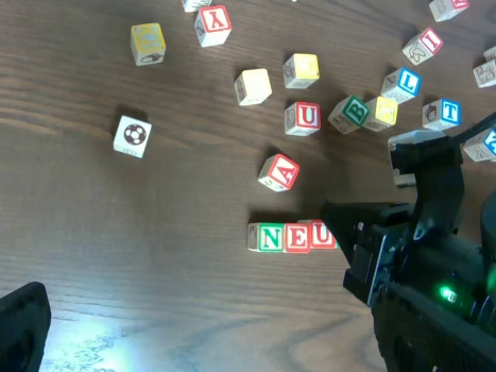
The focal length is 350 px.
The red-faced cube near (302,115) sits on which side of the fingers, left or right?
right
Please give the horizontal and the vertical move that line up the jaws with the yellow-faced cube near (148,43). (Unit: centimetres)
6.3 centimetres to the left, 4.4 centimetres up
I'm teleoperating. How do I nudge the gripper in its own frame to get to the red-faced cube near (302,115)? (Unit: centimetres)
10.5 centimetres to the right, 3.2 centimetres down, 31.1 centimetres forward
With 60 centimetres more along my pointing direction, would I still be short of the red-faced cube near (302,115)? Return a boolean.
false
